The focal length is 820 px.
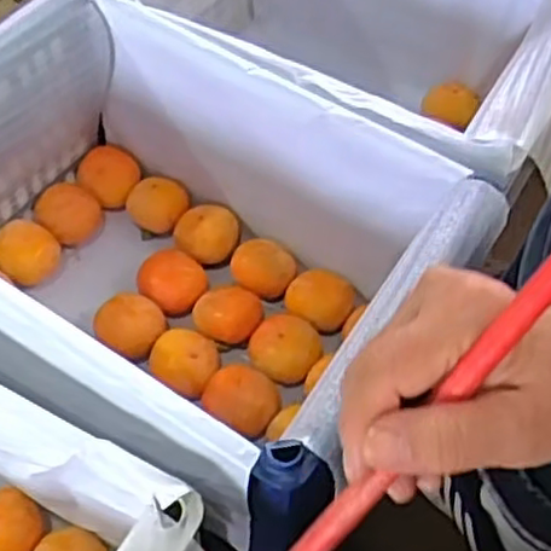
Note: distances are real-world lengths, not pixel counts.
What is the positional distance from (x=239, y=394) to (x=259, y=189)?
203mm

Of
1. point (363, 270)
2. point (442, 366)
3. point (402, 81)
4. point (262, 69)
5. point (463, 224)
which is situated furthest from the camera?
point (402, 81)

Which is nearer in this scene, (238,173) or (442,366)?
(442,366)

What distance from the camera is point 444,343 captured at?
27.0cm

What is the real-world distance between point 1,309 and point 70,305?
263 mm

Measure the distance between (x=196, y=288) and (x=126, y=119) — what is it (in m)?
0.19

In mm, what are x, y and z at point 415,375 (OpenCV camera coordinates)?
(45, 33, 268)

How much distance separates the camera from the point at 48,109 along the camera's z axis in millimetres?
768

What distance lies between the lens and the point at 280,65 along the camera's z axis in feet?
2.33

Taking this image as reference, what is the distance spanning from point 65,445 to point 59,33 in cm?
39.6

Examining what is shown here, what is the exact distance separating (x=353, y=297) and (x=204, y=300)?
14.5 cm

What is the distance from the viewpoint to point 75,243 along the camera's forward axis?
2.789 ft

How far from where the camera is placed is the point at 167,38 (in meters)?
0.73

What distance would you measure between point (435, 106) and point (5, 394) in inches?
23.98

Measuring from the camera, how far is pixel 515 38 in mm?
903

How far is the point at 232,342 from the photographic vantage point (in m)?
0.79

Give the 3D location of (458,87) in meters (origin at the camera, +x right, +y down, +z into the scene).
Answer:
(0.209, -0.214, 0.960)

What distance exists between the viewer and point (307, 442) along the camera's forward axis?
0.51 m

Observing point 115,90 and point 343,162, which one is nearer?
point 343,162

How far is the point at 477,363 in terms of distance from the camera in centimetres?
26.8

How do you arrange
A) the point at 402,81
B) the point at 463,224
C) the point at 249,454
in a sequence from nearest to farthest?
1. the point at 249,454
2. the point at 463,224
3. the point at 402,81

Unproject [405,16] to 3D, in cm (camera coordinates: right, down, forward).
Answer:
(14.4, -28.8, 93.6)

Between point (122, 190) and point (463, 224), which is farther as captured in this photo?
point (122, 190)
